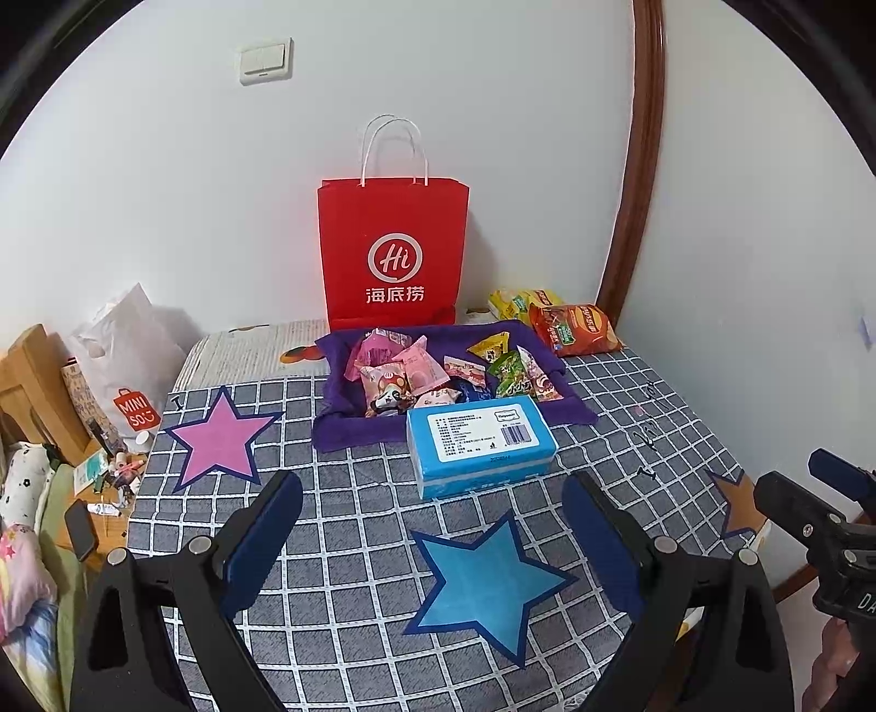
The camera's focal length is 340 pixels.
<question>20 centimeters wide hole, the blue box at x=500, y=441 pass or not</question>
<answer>yes</answer>
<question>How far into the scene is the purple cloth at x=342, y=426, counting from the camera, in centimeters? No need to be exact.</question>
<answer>39 centimeters</answer>
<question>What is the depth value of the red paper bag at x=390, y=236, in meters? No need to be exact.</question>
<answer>0.47 meters</answer>
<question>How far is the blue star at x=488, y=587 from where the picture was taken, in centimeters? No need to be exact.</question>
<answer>27 centimeters</answer>
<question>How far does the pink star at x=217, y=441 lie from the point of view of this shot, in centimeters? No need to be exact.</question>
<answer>38 centimeters</answer>
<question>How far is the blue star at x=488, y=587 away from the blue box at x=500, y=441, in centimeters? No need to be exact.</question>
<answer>15 centimeters</answer>
